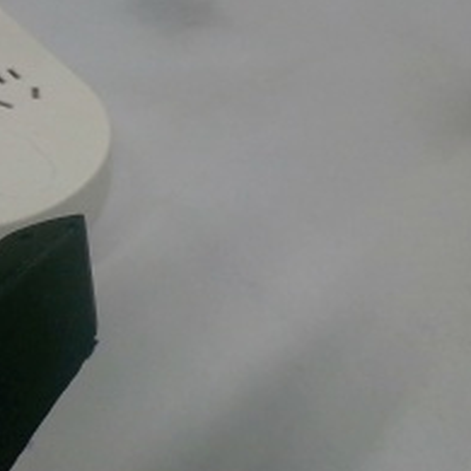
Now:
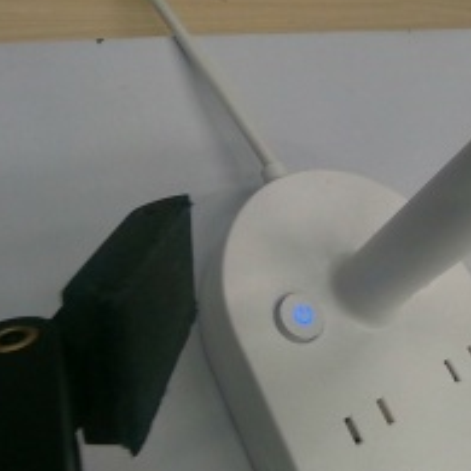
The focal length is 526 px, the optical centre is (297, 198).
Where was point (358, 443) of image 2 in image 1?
out of view
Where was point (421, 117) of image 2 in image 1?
out of view
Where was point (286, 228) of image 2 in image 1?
out of view
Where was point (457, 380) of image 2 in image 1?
out of view
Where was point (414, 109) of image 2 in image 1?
out of view
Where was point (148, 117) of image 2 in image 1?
out of view
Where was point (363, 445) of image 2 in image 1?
out of view
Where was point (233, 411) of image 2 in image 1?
out of view
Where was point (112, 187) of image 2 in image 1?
out of view
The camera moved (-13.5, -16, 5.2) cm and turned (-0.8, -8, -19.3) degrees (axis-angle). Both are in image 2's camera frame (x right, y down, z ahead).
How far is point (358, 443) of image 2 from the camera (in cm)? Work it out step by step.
Same point in image 1: out of view, so can't triangulate
Depth: about 15.0 cm
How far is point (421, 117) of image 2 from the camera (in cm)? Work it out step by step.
Same point in image 1: out of view, so can't triangulate
Depth: about 29.7 cm
